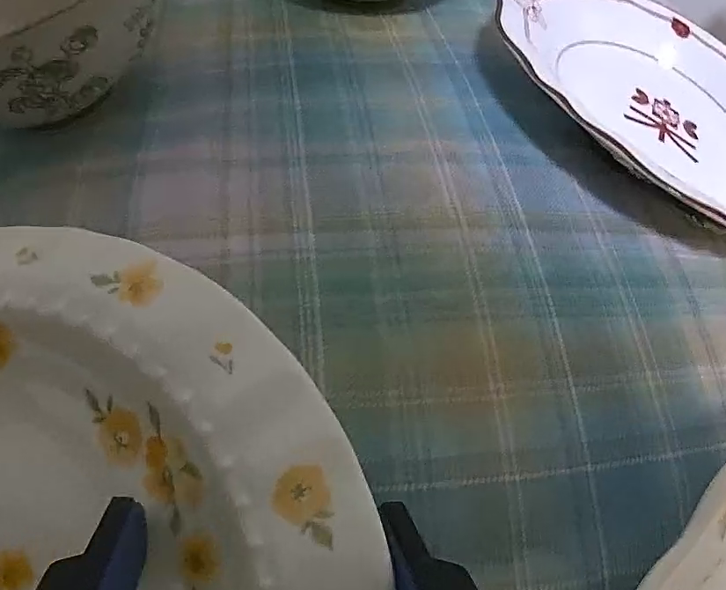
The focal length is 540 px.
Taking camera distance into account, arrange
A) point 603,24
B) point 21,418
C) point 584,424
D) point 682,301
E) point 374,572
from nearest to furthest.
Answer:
point 374,572
point 21,418
point 584,424
point 682,301
point 603,24

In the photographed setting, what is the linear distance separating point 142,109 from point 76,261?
104 millimetres

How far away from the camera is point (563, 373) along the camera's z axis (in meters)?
0.152

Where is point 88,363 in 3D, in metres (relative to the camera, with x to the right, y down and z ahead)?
(-0.064, 0.015, 0.115)

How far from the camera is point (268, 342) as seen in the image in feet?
0.372

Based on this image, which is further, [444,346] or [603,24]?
[603,24]

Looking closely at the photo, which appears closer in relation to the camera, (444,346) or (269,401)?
(269,401)

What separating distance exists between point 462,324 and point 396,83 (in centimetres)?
11.4

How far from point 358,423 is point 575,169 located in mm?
133

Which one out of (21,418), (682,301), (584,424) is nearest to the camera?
(21,418)

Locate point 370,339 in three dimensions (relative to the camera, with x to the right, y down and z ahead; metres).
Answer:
(0.002, 0.012, 0.152)

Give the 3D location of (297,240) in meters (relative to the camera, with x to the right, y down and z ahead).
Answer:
(-0.020, -0.017, 0.168)

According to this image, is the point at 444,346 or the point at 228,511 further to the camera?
the point at 444,346

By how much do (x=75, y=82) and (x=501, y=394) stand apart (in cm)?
16.8

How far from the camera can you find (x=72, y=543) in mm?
107

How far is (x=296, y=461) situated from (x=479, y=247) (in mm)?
101

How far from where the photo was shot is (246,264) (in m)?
0.162

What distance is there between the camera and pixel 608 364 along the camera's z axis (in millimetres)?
156

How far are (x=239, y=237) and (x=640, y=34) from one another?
24.3 cm

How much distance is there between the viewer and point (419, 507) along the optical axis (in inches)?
5.07

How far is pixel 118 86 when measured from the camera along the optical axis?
0.681 ft

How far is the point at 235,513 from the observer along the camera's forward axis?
94 mm

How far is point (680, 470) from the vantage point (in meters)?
0.139
